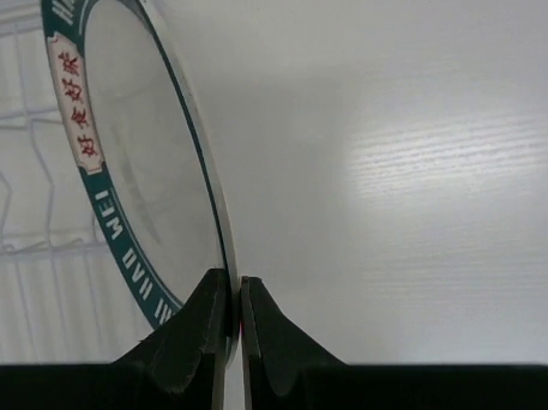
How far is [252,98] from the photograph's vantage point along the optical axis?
13.44 inches

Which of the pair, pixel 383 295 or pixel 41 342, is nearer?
pixel 383 295

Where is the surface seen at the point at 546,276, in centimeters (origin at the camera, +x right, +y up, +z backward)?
(18.5, -4.9, -33.3)

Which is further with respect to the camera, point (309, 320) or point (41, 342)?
point (41, 342)

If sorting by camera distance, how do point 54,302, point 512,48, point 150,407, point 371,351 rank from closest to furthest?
point 150,407, point 512,48, point 371,351, point 54,302

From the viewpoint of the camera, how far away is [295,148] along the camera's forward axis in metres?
0.342

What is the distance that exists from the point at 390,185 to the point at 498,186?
71 mm

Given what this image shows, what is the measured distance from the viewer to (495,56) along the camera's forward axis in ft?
1.055

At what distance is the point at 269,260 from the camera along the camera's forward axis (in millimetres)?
352

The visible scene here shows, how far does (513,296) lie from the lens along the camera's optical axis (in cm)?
33.7

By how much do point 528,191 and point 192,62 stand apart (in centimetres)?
24.9

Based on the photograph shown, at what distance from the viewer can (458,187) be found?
33.3cm

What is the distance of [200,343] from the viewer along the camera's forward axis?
0.090 metres

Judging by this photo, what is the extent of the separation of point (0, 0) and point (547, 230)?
1.428 ft

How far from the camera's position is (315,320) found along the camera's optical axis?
1.160 feet

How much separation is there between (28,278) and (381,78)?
31.8cm

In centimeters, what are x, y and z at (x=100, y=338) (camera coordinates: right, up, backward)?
(-14.3, -11.0, -37.5)

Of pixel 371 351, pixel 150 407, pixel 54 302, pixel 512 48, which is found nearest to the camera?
pixel 150 407

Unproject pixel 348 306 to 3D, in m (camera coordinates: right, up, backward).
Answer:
(0.054, -0.075, -0.350)

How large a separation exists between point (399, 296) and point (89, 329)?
0.247 m

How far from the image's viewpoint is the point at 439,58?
32.5 cm

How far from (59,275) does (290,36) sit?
0.259 m
